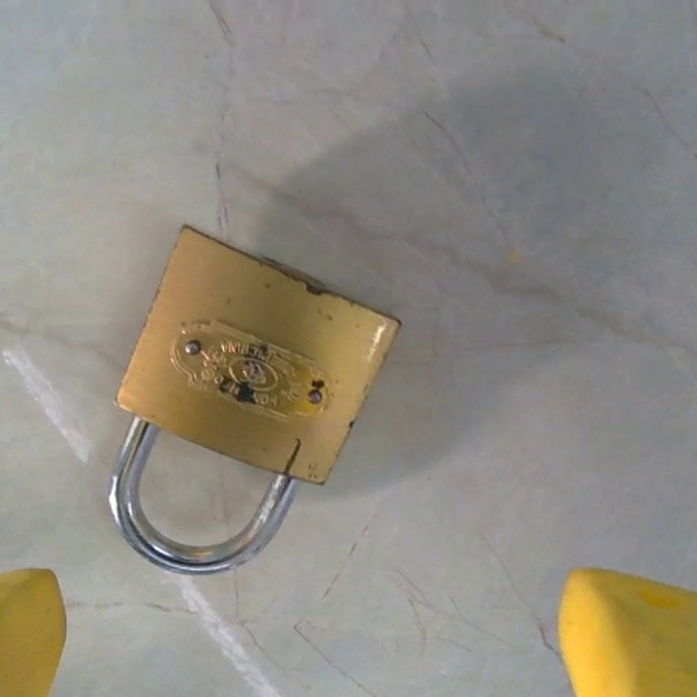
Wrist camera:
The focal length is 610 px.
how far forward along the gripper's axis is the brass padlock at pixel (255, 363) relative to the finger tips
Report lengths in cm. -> About 4.1 cm along the axis.
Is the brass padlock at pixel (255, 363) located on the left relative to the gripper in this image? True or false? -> True
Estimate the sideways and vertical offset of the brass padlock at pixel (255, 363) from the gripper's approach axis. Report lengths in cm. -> Move 1.1 cm to the left and 2.1 cm up.
